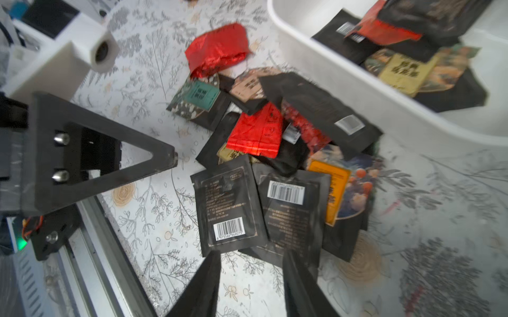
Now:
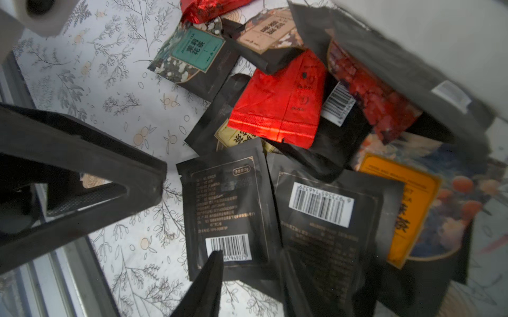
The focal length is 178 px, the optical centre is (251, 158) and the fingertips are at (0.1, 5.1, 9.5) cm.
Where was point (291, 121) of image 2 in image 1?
[264, 142]
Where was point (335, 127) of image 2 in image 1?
[291, 144]
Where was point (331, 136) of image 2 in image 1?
[289, 150]
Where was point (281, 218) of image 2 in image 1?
[263, 204]
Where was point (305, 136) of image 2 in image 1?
[273, 151]
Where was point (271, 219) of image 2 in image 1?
[256, 206]
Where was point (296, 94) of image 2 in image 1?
[267, 126]
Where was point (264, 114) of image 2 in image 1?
[248, 138]
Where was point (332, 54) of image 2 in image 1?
[284, 104]
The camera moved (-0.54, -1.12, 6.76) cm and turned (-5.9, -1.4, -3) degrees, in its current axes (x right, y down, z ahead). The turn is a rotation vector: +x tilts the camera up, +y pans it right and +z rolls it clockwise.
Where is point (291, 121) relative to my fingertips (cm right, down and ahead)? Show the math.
In image 1: (264, 142)
Lens distortion: small
Corrected for the turn = (264, 142) rotated by (5.9, 1.4, 3) degrees = (270, 124)
Parallax in x = 270 - 291 = -21 px
Pixels from centre = 270 - 251 = 19 px
Depth = (focal length * move right - pixels from centre * move ahead) / parallax = (178 * (-0.54) - 19 * 6.76) / (-21) = (-96.12 - 128.44) / (-21) = -224.56 / (-21) = 10.7 cm
Right of the camera = (x - centre x) * depth / focal length = (291 - 251) * 10.7 / 178 = 2.4 cm
Down from the camera = (y - centre y) * depth / focal length = (121 - 158) * 10.7 / 178 = -2.2 cm
From the fingertips = (right, down, depth) - fingertips = (2.4, -2.2, 10.7) - (0.1, 5.1, 9.5) = (2.3, -7.3, 1.2) cm
Between the fingers? no
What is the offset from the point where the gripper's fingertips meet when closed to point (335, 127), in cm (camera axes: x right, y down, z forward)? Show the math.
In image 1: (291, 144)
Lens distortion: small
Corrected for the turn = (291, 144) rotated by (5.9, 1.4, 3) degrees = (297, 127)
Parallax in x = 297 - 335 = -38 px
Pixels from centre = 297 - 251 = 46 px
Depth = (focal length * move right - pixels from centre * move ahead) / parallax = (178 * (-0.54) - 46 * 6.76) / (-38) = (-96.12 - 310.96) / (-38) = -407.08 / (-38) = 10.7 cm
Right of the camera: about 5.1 cm
Down from the camera: about -1.7 cm
From the fingertips = (right, down, depth) - fingertips = (5.1, -1.7, 10.7) - (0.1, 5.1, 9.5) = (5.0, -6.8, 1.2) cm
Between the fingers? no
